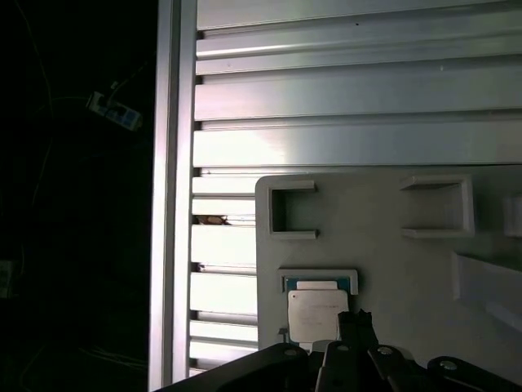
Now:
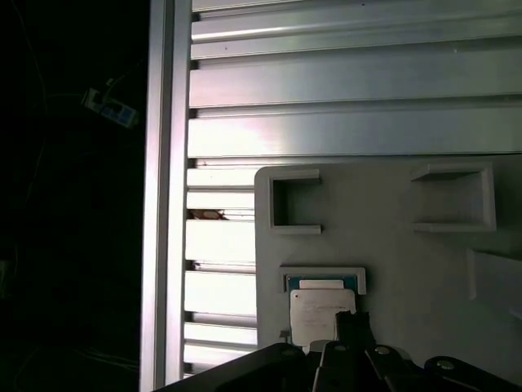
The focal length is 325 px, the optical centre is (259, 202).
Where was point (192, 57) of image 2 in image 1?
[197, 73]
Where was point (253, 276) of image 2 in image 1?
[254, 277]
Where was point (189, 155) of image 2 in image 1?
[194, 164]
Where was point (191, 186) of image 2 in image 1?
[196, 193]
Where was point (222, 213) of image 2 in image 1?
[225, 218]
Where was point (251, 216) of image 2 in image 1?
[252, 222]
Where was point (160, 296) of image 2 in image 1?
[167, 296]
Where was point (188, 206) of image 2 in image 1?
[194, 212]
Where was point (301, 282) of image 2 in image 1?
[298, 283]
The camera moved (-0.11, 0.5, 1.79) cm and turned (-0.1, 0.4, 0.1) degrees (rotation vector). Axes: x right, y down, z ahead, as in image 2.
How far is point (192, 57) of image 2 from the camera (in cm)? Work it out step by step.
In image 1: (197, 73)
Lens distortion: small
With the camera's turn undone = (197, 73) rotated by (0.1, -0.4, -0.1) degrees = (194, 72)
Parallax in y = 72 - 57 = 15 px
Pixels from centre = 72 - 202 = -130 px
Depth = (focal length × move down - pixels from centre × move ahead) / parallax = (325 × 0.5 - (-130) × 1.79) / 15 = (162.5 - (-232.7)) / 15 = 395.2 / 15 = 26.3 cm
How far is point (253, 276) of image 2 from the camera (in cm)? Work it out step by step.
In image 1: (254, 277)
Lens distortion: small
With the camera's turn undone = (254, 277) rotated by (0.1, -0.4, -0.1) degrees = (252, 276)
Parallax in x = 252 - 253 = -1 px, too small to triangulate
Depth by eye ≈ 23.8 cm
